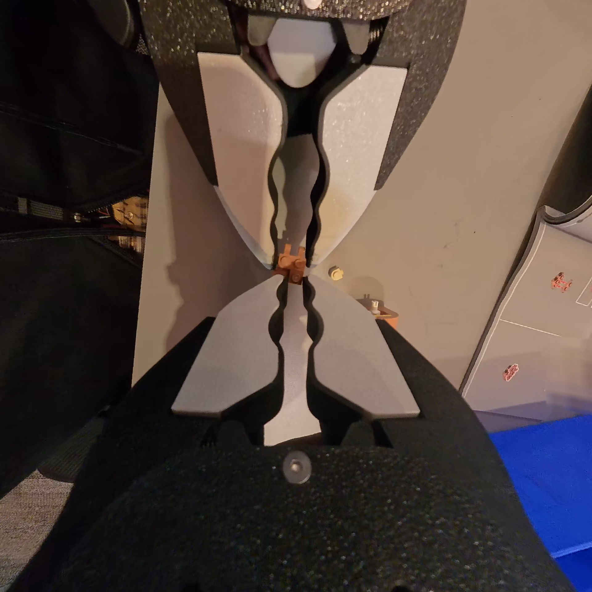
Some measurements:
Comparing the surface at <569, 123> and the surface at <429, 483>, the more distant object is the surface at <569, 123>.
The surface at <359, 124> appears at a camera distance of 3.6 inches.
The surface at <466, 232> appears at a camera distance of 8.1 inches.
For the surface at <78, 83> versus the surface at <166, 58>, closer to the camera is the surface at <166, 58>.
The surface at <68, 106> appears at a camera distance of 6.3 inches.
